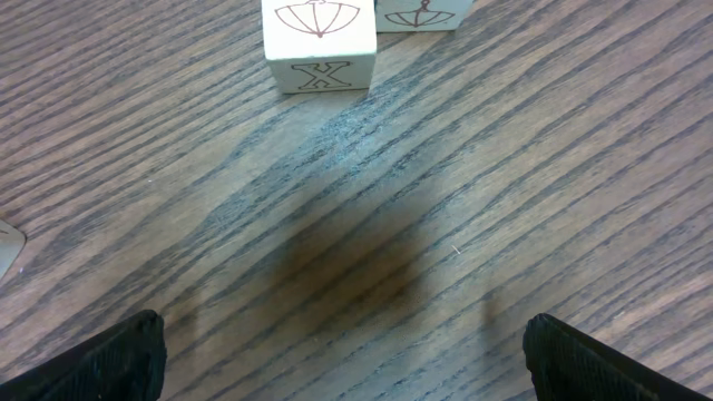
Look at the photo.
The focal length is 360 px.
please estimate depth for the point at (65, 301)
I need it in centimeters. Round it. Write numbers in words.
=> twelve centimetres
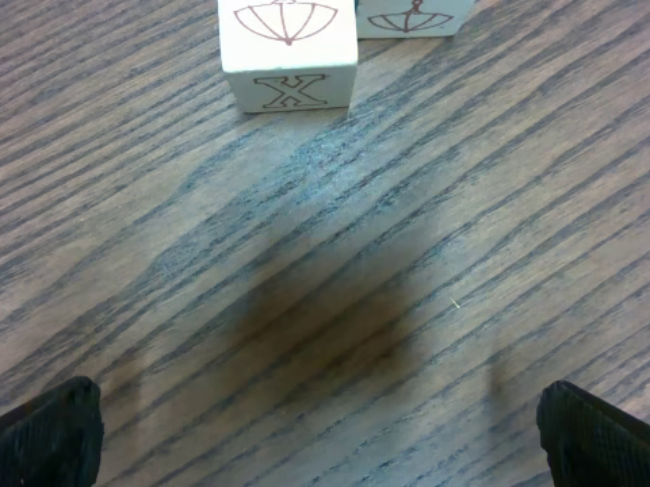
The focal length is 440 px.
please estimate depth for the point at (532, 319)
I need it in centimeters. Round it. Write numbers in words.
=> twelve centimetres
